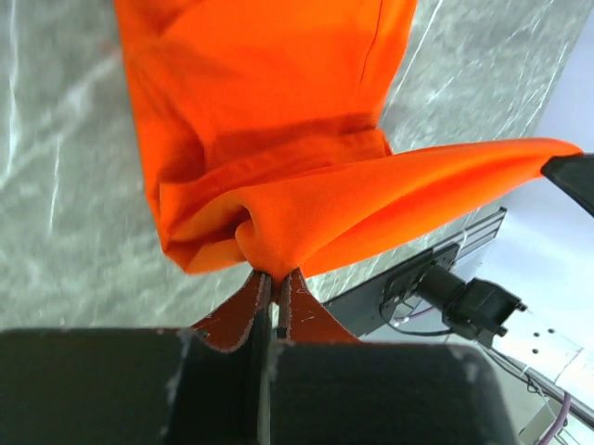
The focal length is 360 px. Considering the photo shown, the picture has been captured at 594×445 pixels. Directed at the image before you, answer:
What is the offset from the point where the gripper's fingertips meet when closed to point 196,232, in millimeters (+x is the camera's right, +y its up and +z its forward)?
(-54, 13, 71)

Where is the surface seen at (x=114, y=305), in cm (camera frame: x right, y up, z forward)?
(-13.3, -5.9, 26.5)

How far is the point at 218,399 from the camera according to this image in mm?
51

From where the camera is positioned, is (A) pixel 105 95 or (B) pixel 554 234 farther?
(B) pixel 554 234

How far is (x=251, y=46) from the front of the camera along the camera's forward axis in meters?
0.22

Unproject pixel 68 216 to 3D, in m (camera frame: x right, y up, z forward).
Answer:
(-0.135, 0.005, 0.214)

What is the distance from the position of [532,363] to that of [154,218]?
1.609 ft

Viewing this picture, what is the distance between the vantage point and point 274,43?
0.748 feet

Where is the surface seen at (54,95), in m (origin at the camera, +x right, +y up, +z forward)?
(-0.122, 0.066, 0.181)

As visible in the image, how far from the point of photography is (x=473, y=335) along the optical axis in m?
0.52

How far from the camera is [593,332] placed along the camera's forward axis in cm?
69.8

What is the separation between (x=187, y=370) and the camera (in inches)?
1.47

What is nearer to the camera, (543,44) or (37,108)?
(37,108)

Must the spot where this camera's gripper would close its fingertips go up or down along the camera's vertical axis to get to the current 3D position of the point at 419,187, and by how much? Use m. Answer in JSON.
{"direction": "up", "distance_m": 0.038}

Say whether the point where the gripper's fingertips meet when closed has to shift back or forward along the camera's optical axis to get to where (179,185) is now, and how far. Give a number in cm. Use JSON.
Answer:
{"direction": "forward", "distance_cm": 8.0}

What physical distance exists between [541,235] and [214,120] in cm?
73.4

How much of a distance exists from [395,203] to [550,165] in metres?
0.14

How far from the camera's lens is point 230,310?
0.09m

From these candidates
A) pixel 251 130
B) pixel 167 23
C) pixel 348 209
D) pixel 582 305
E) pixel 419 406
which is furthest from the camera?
pixel 582 305

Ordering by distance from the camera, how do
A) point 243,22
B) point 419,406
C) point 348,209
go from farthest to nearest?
point 243,22, point 348,209, point 419,406

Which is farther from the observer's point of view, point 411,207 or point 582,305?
point 582,305

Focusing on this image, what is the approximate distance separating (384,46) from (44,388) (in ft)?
1.03

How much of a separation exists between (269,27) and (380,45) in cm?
10.6

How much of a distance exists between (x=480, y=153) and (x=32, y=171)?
252 mm

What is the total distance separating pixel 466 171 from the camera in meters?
0.21

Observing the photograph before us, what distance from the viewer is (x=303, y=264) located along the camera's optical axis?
5.87 inches

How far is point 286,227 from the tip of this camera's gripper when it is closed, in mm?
18
